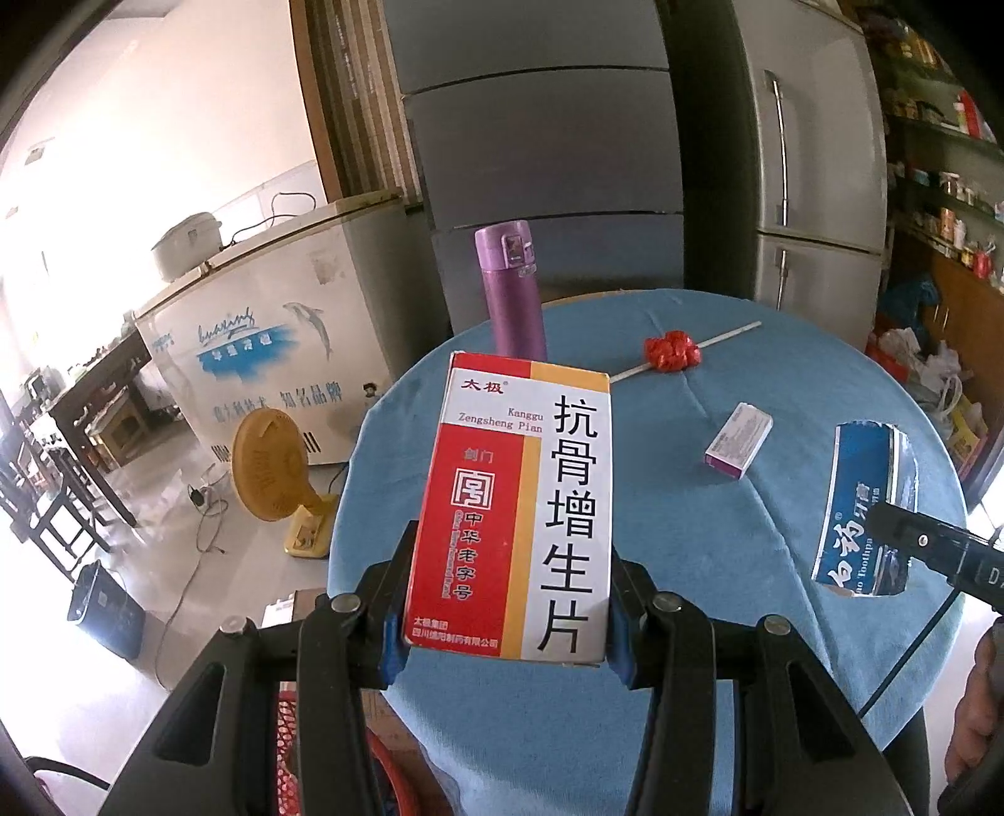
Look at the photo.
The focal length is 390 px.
1. How broad is the box @ 510,565? Tell me briefly.
Best guess: 5 cm.
2. Please report the distance between the lens and the box @ 510,565. Tell me briefly.
The camera is 8 cm from the box @ 510,565.
